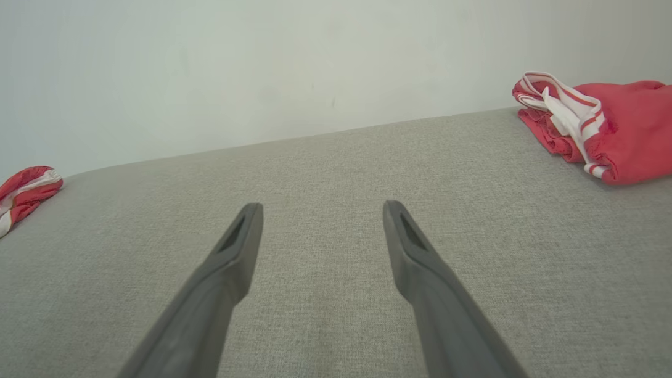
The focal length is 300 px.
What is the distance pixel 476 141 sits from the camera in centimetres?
32.2

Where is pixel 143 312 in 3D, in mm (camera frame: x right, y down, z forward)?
(-140, 90, 212)

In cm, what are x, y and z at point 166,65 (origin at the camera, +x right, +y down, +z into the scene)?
(-33.3, -24.4, 59.4)

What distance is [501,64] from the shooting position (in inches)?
20.28

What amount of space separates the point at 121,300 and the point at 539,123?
42.5 centimetres

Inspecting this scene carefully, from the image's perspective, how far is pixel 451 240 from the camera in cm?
21.1

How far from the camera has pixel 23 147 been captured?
0.75m

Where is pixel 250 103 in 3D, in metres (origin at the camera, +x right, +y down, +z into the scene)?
(-0.171, -0.173, 0.611)

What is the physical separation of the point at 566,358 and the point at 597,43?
558 mm

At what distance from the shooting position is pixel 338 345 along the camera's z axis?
166mm

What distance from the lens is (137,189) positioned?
0.39 metres

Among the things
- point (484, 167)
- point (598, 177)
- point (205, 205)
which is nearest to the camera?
point (598, 177)

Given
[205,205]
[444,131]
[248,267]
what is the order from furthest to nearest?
[444,131], [205,205], [248,267]

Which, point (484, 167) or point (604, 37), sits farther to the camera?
point (604, 37)

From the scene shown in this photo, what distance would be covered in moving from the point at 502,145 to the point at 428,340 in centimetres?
28.7

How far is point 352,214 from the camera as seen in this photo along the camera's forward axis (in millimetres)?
254

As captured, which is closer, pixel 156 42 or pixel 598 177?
pixel 598 177

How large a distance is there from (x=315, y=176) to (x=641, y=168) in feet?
0.87

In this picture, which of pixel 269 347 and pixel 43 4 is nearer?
pixel 269 347

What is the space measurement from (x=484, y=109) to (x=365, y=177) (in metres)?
0.38

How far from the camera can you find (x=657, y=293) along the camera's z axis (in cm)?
15.2

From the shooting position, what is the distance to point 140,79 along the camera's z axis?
615mm

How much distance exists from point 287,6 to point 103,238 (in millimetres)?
448
